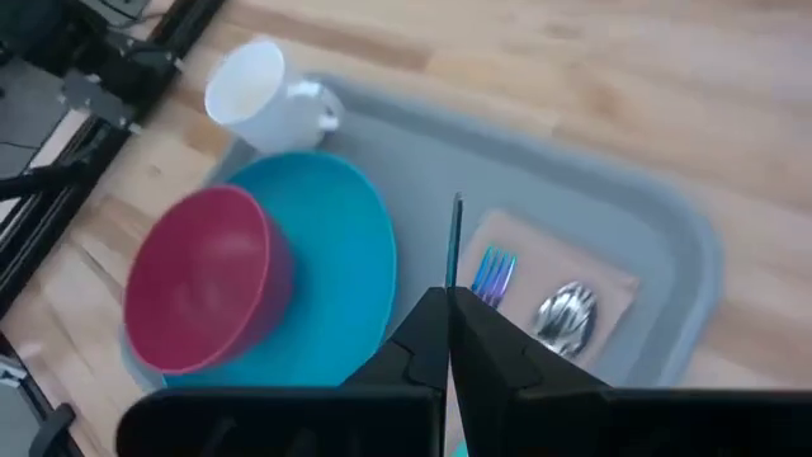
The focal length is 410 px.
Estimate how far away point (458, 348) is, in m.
0.087
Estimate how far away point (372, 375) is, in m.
0.062
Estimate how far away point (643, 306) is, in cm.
27.6
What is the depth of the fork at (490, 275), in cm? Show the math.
Physical span ≈ 2.4 cm
Endpoints: (479, 271), (508, 282)
Span in the image = sqrt((508 - 479)^2 + (282 - 271)^2) = 31 px
Depth = focal length * physical span / span in the image = 410 * 2.4 / 31 = 31.7 cm
